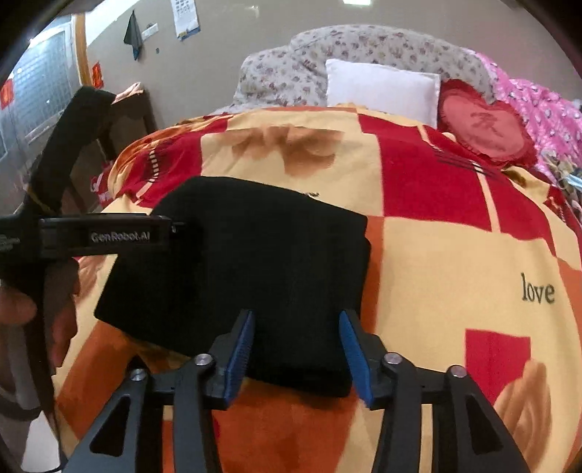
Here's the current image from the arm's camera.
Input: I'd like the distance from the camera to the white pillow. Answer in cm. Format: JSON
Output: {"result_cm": 57.4}
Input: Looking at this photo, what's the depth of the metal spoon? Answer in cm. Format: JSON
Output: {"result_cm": null}
